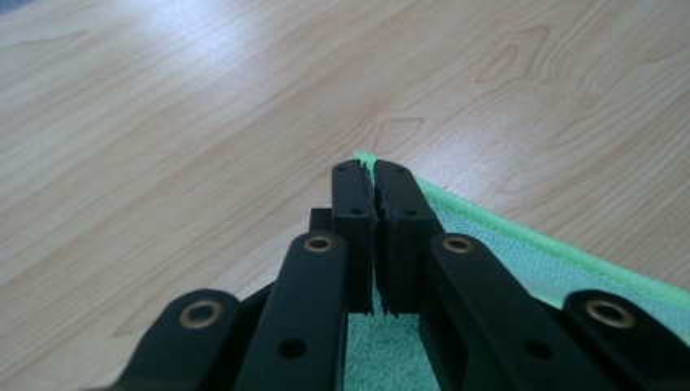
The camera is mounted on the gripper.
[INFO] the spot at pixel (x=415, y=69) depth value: 185 mm
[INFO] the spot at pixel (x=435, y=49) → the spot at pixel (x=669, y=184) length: 125 mm
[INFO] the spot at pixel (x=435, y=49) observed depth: 191 mm
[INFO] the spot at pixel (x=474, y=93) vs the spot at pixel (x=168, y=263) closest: the spot at pixel (x=168, y=263)
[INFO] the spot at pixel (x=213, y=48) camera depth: 194 mm
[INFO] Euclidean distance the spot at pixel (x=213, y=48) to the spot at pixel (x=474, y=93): 142 mm
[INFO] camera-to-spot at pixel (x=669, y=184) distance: 154 mm
